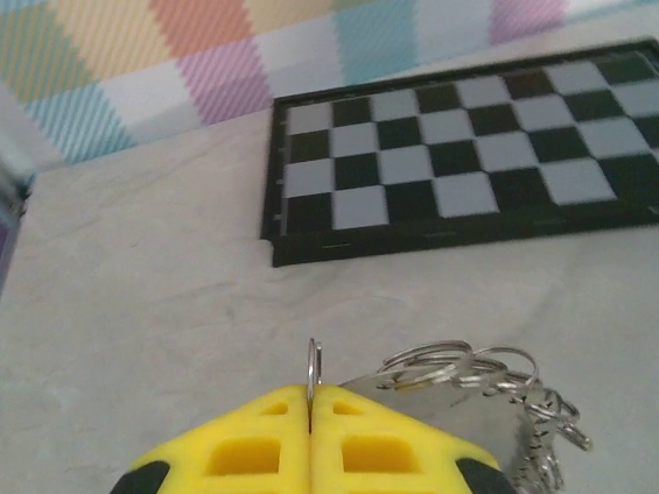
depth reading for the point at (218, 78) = 502mm.
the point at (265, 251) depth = 401mm.
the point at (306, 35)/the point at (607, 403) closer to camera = The point at (607, 403).
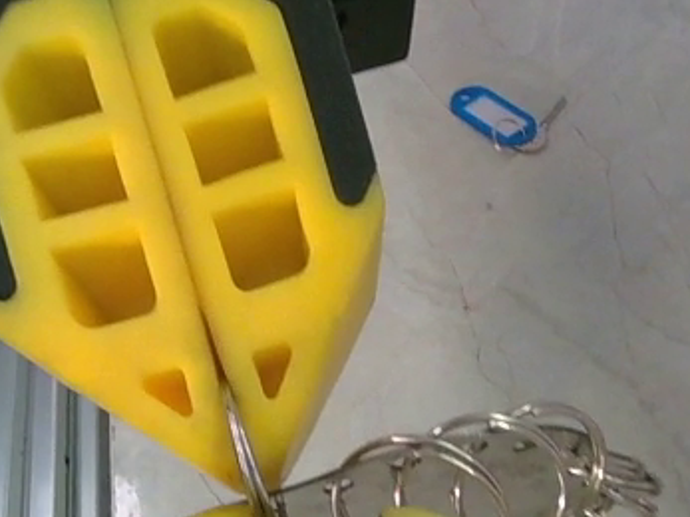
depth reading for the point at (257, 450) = 91mm.
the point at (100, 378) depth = 89mm.
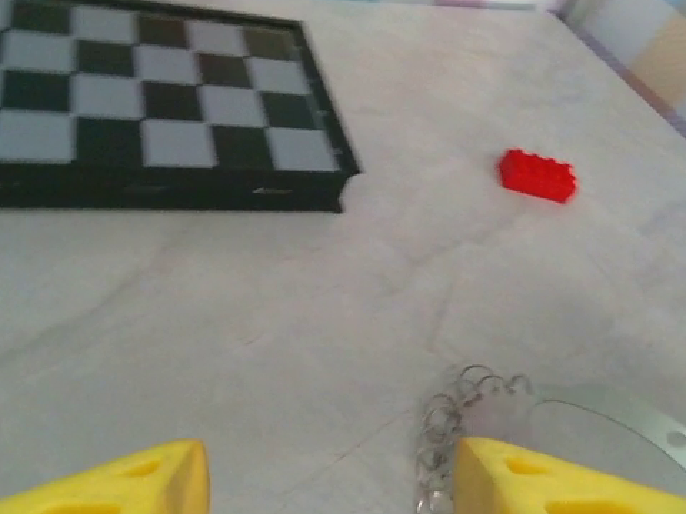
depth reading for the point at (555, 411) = 356mm.
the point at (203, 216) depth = 363mm.
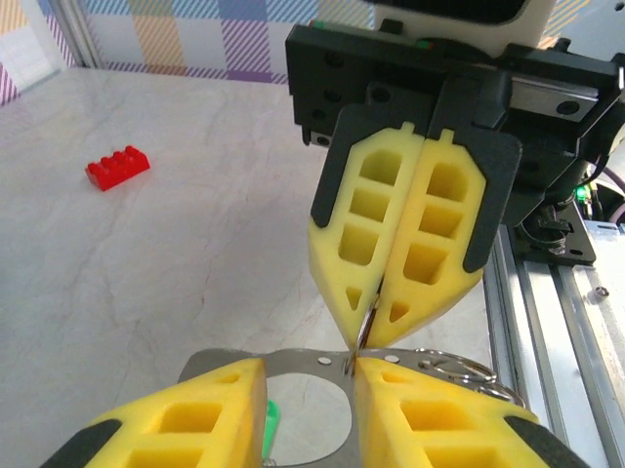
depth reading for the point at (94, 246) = 377mm.
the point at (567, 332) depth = 302mm.
